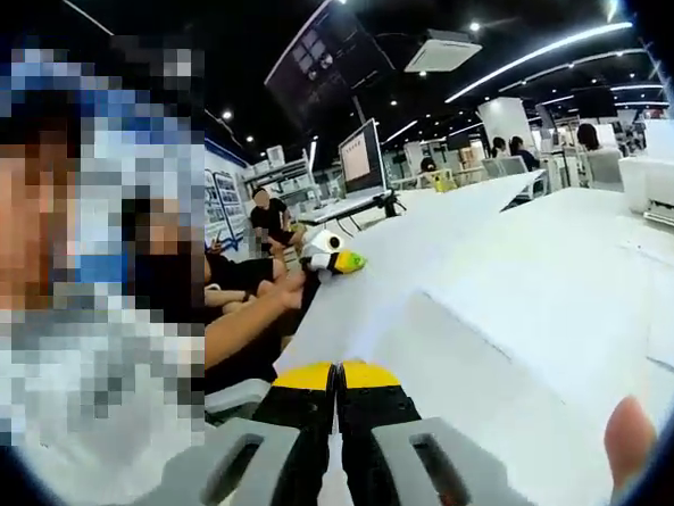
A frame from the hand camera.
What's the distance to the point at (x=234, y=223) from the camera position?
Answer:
3.485 metres
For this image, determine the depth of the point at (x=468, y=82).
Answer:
3.377 metres
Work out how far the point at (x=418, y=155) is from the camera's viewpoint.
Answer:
4.947 metres
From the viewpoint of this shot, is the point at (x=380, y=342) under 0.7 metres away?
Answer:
yes
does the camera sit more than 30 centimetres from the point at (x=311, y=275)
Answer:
yes
